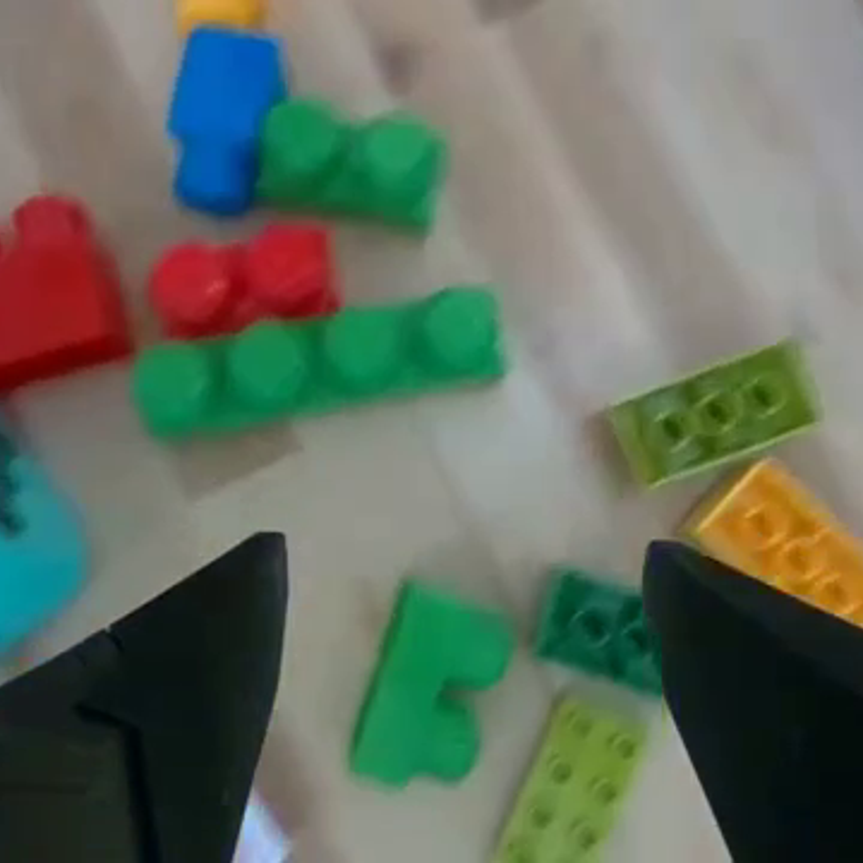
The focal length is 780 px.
in the photo, does the blue brick seen at (231, 85) have to go down or up to get to the lime-green brick seen at (741, 406)?
down

camera fixed. does the blue brick seen at (231, 85) move left or right to get centred horizontally?
right

Does the lime-green brick seen at (741, 406) have a width smaller than 7 centimetres? Write 1 for yes and 0 for no.
1

If the robot picked up the blue brick seen at (231, 85), would it need to carry it left or right to reach the lime-green brick seen at (741, 406)?
right

